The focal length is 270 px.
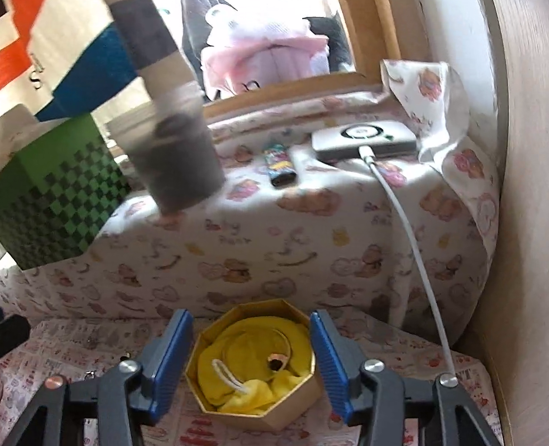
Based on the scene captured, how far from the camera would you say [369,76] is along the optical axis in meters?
0.284

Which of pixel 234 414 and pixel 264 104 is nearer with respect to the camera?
pixel 234 414

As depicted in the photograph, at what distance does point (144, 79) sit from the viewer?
0.586 ft

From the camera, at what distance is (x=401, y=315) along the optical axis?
0.787 feet

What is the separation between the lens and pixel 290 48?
31.5cm

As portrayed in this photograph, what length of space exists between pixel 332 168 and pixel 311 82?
157mm

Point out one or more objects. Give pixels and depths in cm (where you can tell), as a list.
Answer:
- grey cup (179,161): 21.6 cm
- silver bangle (279,337)
- white charger (364,137): 22.5 cm
- gold octagonal box (253,391): 17.0 cm
- green checkered box (52,196): 19.5 cm
- lighter (279,161): 24.2 cm

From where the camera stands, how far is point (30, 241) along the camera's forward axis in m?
0.217

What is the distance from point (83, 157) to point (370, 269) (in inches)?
13.19

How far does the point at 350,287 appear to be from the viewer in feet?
0.849

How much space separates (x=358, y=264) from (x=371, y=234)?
0.033m

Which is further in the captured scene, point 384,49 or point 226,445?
point 384,49

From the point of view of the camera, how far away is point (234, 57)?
313mm

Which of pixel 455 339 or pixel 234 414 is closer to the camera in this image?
pixel 234 414

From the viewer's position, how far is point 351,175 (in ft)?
0.661

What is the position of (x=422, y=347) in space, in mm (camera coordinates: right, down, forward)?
(157, 124, 224)

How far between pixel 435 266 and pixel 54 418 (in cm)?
30.0

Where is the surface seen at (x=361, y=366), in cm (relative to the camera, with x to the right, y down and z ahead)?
(2.9, 4.5, 7.4)
